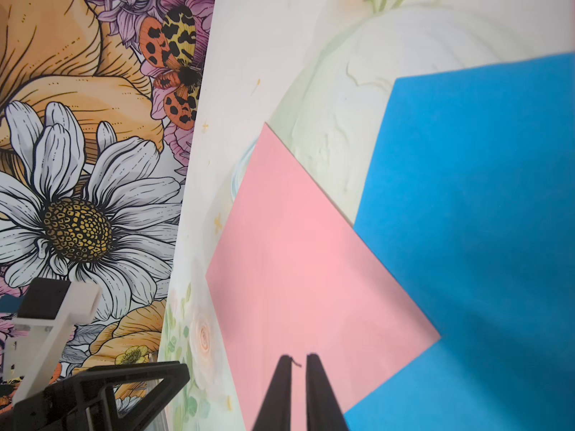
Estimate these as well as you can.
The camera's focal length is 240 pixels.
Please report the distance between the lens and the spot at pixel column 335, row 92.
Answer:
The spot at pixel column 335, row 92 sits about 0.155 metres away.
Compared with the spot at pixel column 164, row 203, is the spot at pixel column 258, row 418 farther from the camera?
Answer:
no
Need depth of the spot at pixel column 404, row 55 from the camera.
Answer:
Roughly 0.120 metres from the viewpoint.
